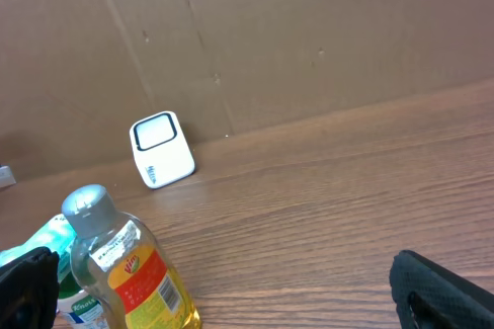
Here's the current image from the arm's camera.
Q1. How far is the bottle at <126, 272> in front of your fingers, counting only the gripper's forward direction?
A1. Close to 9.8 cm.

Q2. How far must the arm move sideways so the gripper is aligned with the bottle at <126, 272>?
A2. I'd say 7.6 cm to the left.

